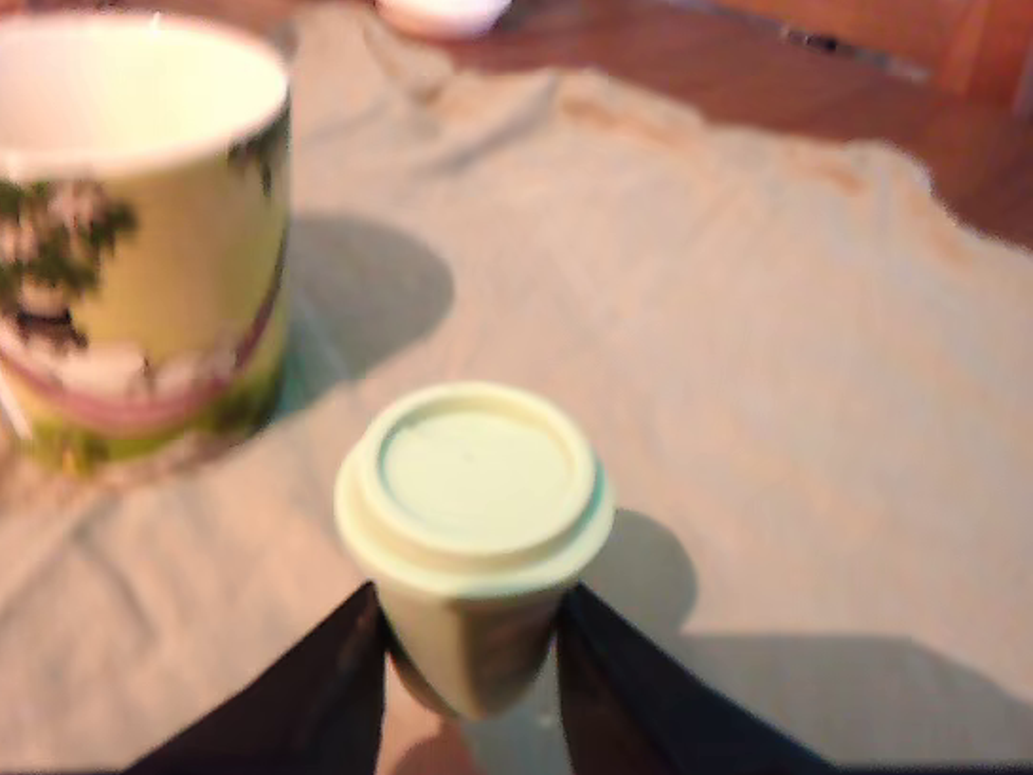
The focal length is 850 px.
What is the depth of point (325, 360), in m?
0.237
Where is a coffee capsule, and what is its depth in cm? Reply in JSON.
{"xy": [474, 525], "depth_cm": 9.8}
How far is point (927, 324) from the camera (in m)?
0.278
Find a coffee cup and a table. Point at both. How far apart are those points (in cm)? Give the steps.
Coffee cup: pixel (93, 241), depth: about 15.4 cm
Table: pixel (766, 334), depth: about 26.5 cm
Offset across the image: about 16.4 cm
Depth offset = 26.5 - 15.4 = 11.1 cm
Straight-line distance = sqrt(offset across the image^2 + depth offset^2) = sqrt(16.4^2 + 11.1^2) = 19.8 cm
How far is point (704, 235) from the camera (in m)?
0.308
